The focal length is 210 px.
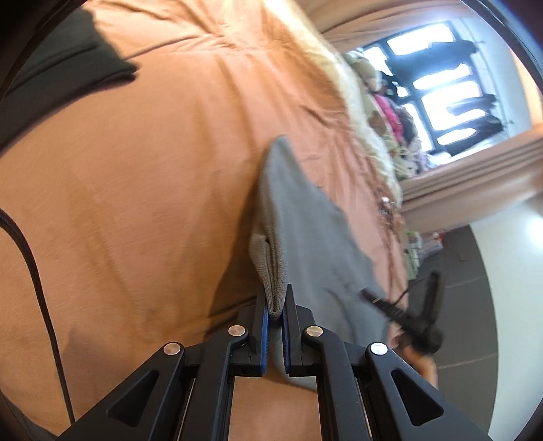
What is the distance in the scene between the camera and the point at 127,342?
0.393 ft

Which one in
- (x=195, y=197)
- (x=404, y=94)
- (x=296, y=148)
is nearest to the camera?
(x=195, y=197)

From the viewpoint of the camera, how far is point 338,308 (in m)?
0.338

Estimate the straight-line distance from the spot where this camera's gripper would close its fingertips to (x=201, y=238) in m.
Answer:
0.104

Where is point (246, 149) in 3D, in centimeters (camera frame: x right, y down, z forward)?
(-3.9, -12.7, 29.5)

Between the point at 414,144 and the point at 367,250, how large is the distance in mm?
1429

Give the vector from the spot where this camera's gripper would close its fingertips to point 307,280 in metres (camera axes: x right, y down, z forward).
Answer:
(0.053, 0.034, 0.168)

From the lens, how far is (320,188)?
0.443 metres

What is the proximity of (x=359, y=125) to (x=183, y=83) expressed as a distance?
0.898 meters

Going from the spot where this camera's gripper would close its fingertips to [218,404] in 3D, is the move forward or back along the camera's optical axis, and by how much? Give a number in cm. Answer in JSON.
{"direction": "back", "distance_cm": 8.7}

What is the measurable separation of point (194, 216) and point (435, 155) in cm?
275.7

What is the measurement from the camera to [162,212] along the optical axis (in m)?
0.177

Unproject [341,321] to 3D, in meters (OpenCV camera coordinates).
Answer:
(0.125, 0.157, 0.335)

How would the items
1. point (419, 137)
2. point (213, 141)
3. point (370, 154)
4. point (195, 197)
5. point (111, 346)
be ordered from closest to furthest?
point (111, 346), point (195, 197), point (213, 141), point (370, 154), point (419, 137)

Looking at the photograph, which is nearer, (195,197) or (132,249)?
(132,249)

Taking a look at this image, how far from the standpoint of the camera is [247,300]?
0.217m

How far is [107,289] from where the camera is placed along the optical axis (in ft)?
0.395

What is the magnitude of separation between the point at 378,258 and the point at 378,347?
666 millimetres

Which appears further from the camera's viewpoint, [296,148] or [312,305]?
[296,148]

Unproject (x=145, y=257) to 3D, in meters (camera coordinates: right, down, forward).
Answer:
(-0.108, 0.020, 0.154)

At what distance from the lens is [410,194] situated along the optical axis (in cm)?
146.1

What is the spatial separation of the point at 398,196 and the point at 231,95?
1.058 m

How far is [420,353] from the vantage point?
19.5 centimetres

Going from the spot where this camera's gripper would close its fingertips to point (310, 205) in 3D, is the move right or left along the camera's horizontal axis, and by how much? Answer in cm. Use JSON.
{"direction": "right", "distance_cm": 7.0}

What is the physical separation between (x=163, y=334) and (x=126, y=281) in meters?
0.054

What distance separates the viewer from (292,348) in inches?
2.91
